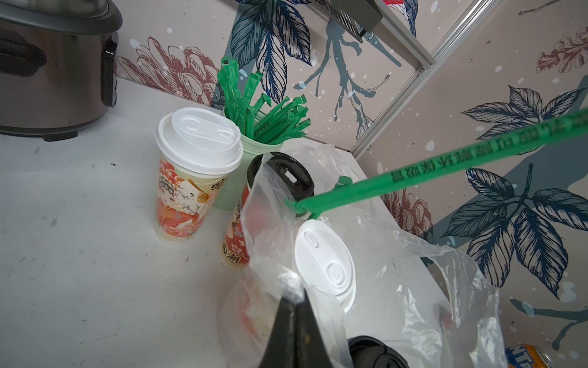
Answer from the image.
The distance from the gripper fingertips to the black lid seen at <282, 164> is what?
17.3 centimeters
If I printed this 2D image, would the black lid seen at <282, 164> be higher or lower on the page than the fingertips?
higher
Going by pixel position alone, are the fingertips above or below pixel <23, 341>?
above
